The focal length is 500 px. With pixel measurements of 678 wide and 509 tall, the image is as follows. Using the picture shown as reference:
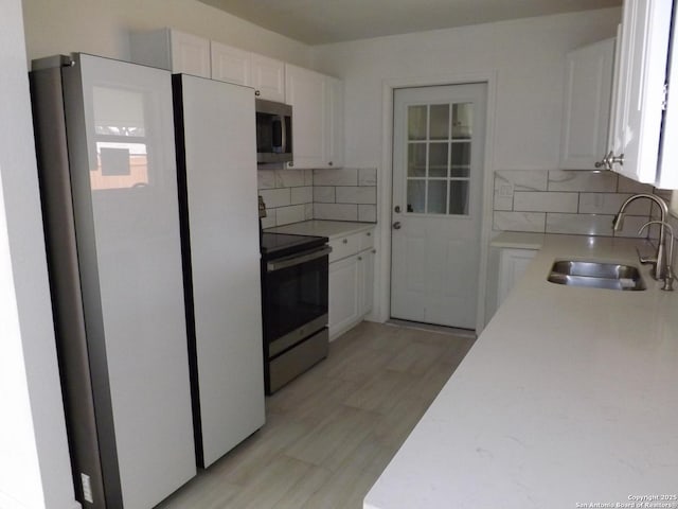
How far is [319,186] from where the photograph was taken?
4.47 meters

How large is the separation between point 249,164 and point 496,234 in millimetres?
2241

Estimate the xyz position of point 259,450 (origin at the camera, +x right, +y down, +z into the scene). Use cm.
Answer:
(-40, 99, 250)

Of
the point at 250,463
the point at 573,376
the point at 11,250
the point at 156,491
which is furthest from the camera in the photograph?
the point at 250,463

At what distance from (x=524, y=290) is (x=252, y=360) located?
4.42ft

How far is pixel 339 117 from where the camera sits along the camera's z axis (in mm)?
4227

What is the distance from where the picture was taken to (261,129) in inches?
121

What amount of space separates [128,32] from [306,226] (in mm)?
1911

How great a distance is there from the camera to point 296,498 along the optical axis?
7.00 feet

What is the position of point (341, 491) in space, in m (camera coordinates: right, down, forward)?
(0.01, 1.04, 2.19)

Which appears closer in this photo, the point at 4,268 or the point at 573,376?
the point at 573,376

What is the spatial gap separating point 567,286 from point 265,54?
2.78 meters

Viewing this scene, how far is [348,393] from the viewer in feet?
10.2

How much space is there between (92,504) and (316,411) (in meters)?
1.26

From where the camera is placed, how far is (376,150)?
4.20 metres

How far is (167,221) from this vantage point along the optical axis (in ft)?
6.39

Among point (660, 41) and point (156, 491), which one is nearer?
point (660, 41)

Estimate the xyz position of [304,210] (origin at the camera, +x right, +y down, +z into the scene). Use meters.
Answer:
(-0.31, -0.39, 4.40)

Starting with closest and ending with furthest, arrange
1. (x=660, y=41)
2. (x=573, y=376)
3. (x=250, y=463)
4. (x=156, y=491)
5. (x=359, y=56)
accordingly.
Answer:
(x=660, y=41)
(x=573, y=376)
(x=156, y=491)
(x=250, y=463)
(x=359, y=56)

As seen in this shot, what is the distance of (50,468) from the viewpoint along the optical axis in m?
1.84

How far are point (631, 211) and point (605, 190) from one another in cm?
22

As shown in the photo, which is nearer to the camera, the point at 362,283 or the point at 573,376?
the point at 573,376

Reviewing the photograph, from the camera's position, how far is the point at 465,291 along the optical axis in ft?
13.5
